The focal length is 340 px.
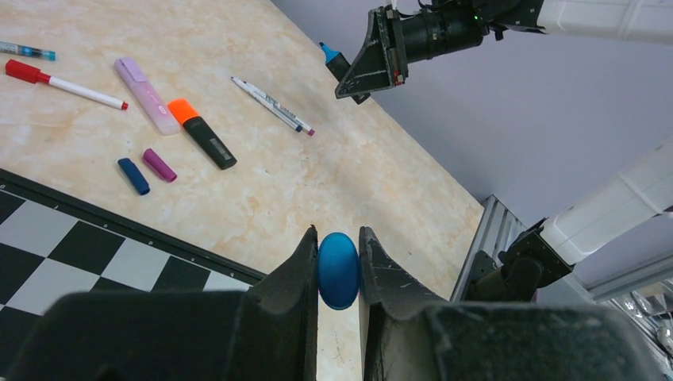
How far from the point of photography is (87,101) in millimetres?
371

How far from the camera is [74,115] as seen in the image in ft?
1.155

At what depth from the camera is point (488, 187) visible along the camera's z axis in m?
0.773

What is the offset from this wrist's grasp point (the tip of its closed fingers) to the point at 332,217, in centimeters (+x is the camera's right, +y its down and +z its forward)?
(-1.2, 1.7, 31.7)

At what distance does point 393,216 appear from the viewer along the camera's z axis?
0.539 metres

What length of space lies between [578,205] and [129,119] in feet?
1.738

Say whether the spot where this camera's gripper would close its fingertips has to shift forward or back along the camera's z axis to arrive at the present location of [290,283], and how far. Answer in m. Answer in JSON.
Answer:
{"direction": "back", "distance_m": 0.063}

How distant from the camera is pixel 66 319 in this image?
33 millimetres

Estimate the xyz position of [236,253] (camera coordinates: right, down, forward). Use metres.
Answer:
(-0.111, 0.066, 0.358)

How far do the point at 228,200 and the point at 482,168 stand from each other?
22.81 inches

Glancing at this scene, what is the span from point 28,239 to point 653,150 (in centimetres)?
56.5

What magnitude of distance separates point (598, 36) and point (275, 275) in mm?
434

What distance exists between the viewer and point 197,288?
0.279 m

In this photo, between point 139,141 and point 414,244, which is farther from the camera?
point 414,244

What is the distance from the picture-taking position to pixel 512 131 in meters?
0.701

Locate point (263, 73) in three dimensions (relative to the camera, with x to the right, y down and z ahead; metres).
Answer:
(-0.133, -0.199, 0.583)

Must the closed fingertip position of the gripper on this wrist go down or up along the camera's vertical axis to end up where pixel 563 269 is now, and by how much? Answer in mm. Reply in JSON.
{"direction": "down", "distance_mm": 77}

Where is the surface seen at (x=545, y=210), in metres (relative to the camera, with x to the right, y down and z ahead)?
(0.437, 0.044, 0.732)

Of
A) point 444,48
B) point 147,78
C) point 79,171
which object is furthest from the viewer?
point 444,48

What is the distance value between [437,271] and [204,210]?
0.341 m

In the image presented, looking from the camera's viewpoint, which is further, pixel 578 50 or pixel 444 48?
pixel 578 50

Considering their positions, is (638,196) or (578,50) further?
(578,50)

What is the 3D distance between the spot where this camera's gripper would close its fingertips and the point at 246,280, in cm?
18.9

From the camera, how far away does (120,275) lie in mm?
254

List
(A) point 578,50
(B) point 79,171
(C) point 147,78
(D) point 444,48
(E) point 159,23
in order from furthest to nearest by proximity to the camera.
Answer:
(A) point 578,50
(E) point 159,23
(D) point 444,48
(C) point 147,78
(B) point 79,171

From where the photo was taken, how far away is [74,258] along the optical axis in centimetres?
24.5

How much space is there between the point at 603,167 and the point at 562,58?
0.223 metres
